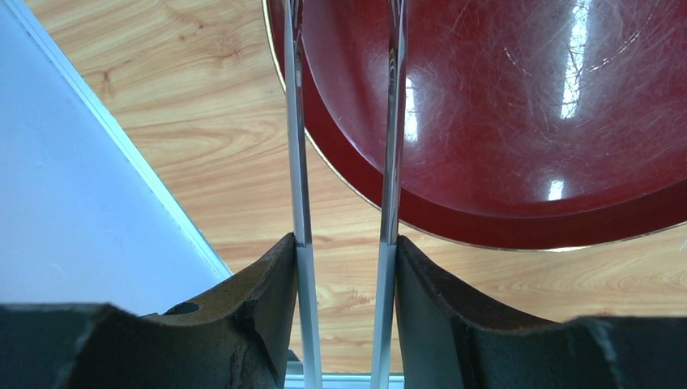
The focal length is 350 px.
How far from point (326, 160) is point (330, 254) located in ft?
0.41

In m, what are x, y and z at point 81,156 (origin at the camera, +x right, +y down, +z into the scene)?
(-0.227, -0.035, 0.294)

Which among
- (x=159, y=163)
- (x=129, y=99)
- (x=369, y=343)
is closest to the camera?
(x=129, y=99)

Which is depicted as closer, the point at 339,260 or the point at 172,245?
the point at 339,260

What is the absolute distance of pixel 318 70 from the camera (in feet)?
0.68

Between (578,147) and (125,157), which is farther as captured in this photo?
(125,157)

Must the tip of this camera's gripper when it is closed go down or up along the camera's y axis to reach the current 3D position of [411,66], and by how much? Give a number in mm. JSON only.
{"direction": "up", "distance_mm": 93}

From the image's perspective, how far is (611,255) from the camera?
0.28m

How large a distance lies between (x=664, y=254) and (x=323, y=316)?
311mm

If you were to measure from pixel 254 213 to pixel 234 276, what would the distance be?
209mm

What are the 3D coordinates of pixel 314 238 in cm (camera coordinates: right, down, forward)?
(-3.1, 3.6, 30.9)

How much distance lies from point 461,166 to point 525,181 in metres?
0.04

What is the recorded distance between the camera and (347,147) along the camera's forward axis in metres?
0.23

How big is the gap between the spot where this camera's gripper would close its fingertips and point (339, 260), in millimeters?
179

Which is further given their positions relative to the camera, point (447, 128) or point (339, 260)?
point (339, 260)

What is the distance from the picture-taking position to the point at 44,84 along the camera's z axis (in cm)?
27.1

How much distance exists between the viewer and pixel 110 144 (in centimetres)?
31.7

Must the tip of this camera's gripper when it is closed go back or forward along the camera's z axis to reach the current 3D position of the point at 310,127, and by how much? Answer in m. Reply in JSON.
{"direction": "forward", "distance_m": 0.062}

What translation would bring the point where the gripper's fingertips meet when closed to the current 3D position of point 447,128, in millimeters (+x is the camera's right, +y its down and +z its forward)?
(63, -61, 71)

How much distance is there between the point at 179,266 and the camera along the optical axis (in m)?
0.38

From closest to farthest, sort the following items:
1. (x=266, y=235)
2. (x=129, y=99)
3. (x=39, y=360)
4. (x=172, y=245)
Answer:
(x=39, y=360) < (x=129, y=99) < (x=266, y=235) < (x=172, y=245)

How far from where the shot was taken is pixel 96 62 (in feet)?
0.74

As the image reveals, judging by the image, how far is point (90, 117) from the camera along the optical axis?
0.30 m

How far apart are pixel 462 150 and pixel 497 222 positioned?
0.07 meters

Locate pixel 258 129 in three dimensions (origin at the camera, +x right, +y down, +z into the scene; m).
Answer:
(-0.064, -0.048, 0.243)

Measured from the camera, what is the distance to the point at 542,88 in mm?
196

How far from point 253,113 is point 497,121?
0.16 m
